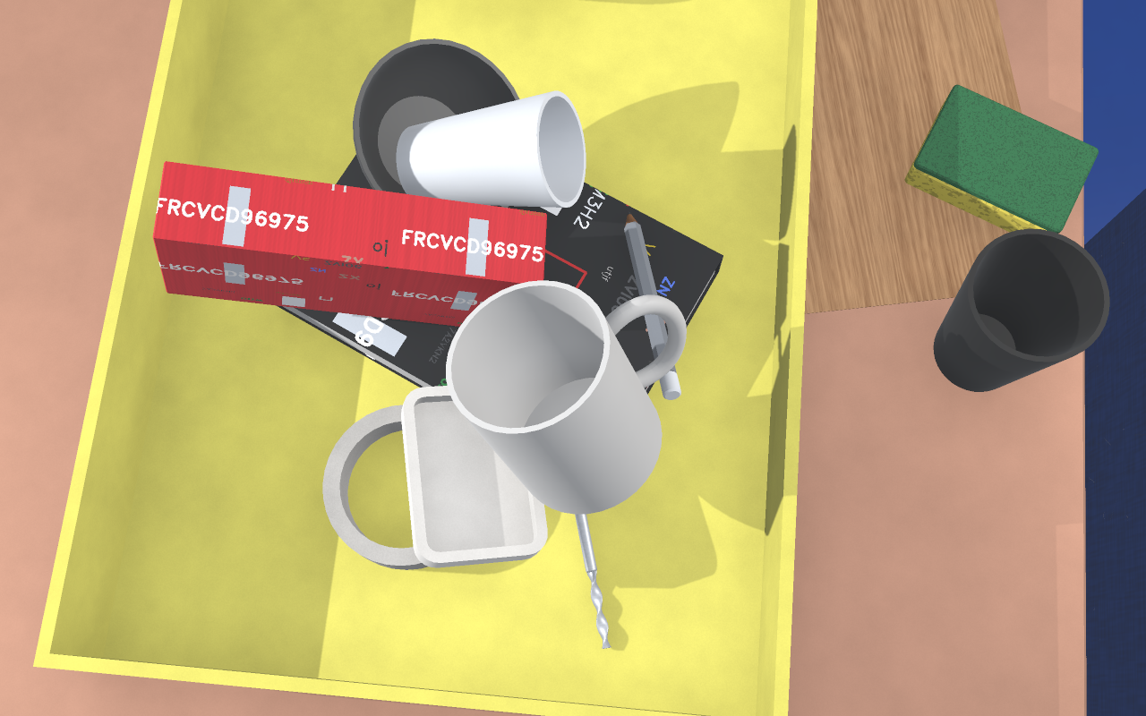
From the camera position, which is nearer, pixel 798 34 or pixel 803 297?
pixel 803 297

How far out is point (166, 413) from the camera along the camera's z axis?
29.52 inches

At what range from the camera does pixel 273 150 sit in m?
0.797

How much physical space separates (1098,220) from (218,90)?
116.1cm

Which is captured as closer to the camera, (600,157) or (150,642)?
(150,642)

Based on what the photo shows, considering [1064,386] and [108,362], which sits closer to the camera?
[108,362]

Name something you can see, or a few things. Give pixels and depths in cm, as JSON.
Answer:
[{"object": "sponge", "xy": [1001, 164], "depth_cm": 75.5}, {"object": "cup", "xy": [1022, 310], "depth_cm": 72.8}]

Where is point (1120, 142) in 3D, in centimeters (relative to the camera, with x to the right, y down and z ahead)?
(71.2, -28.0, 156.0)

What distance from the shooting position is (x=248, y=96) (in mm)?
809

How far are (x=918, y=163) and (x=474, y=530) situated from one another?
360mm

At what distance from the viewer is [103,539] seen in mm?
697

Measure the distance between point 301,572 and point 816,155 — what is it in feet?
1.388

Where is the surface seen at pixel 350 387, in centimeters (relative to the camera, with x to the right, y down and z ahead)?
(-13.9, 1.9, 75.2)

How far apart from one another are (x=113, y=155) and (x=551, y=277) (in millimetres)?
313

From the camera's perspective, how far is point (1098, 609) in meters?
1.347

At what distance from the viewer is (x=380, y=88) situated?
717 millimetres

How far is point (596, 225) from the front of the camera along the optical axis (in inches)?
29.37

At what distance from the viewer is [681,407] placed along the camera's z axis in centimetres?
74.5
